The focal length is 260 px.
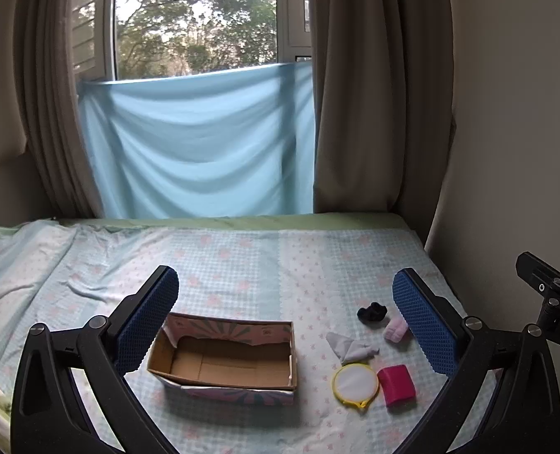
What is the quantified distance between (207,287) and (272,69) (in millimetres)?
900

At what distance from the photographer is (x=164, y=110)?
1.017m

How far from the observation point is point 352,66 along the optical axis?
0.735m

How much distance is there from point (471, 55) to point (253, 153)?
1035 mm

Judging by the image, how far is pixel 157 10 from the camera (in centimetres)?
75.6

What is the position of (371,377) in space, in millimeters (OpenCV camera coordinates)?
(208, 363, 497)

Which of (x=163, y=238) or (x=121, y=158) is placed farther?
(x=121, y=158)

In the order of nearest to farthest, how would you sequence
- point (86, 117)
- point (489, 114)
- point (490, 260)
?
1. point (489, 114)
2. point (490, 260)
3. point (86, 117)

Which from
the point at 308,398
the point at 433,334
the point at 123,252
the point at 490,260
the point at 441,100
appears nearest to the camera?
the point at 433,334

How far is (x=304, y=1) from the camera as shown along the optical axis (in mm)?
754

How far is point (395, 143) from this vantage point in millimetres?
874

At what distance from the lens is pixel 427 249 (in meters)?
1.080

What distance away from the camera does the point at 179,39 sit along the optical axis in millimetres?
855

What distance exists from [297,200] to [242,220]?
345 millimetres

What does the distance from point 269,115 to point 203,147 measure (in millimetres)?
348

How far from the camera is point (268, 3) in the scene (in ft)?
2.567

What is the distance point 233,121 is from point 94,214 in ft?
3.060

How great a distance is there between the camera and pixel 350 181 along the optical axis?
990mm

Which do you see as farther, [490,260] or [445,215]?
[445,215]

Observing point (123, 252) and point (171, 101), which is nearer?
point (123, 252)

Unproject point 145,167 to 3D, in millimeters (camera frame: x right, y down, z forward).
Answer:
(-711, -291, 1179)

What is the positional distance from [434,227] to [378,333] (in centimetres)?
66.0

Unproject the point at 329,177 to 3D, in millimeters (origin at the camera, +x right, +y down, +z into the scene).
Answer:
(200, -197, 1002)
